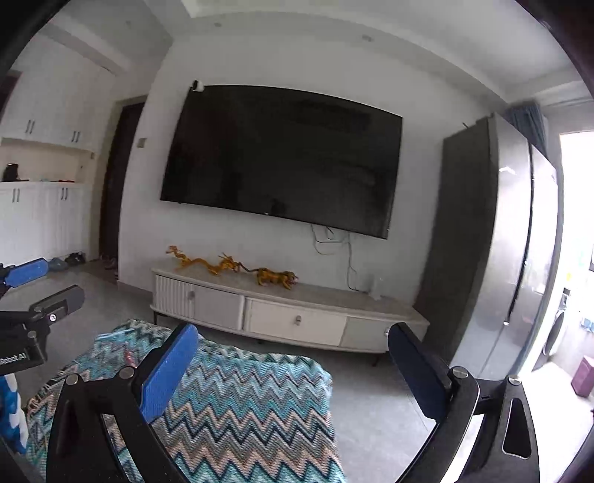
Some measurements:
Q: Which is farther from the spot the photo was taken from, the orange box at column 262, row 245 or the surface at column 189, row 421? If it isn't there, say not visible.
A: not visible
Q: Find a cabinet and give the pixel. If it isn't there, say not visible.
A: column 290, row 316
